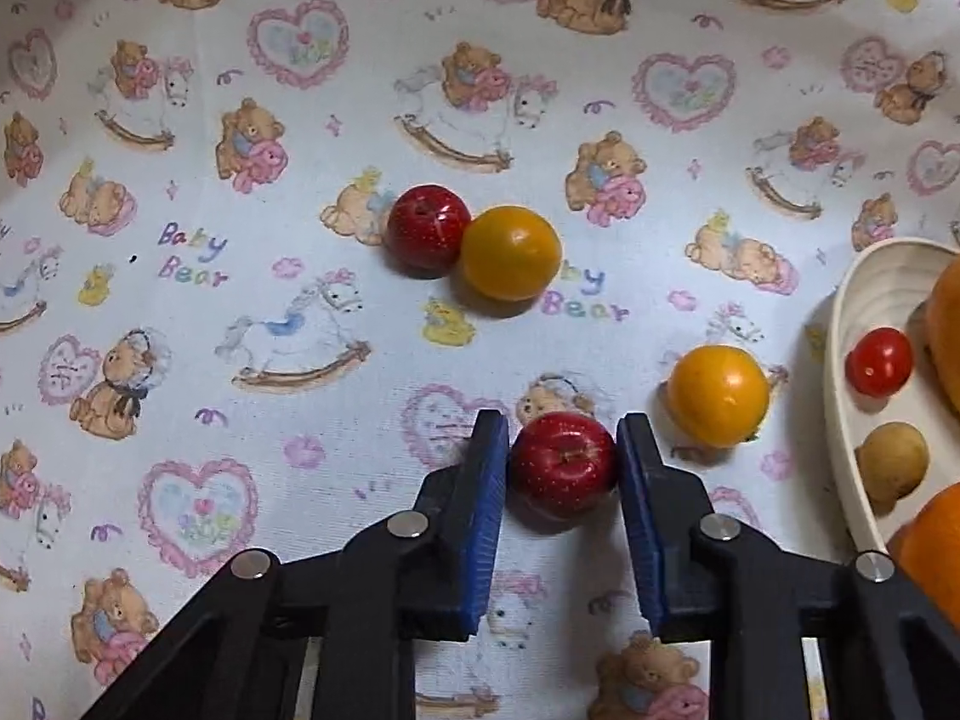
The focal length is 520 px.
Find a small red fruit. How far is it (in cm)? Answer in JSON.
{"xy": [564, 467], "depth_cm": 11.1}
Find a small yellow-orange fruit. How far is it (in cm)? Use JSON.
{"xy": [718, 394], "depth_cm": 12.8}
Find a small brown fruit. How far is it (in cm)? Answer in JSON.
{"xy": [891, 461], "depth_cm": 12.3}
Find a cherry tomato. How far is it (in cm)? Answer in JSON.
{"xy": [880, 360], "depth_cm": 14.7}
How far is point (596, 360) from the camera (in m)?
0.15
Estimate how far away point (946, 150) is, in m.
0.18
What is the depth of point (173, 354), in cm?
12.5
